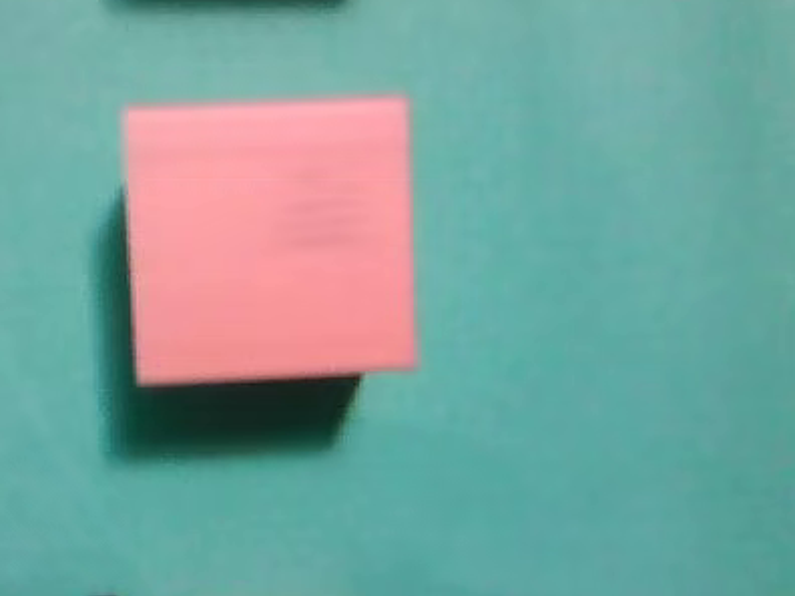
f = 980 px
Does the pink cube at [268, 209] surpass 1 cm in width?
yes
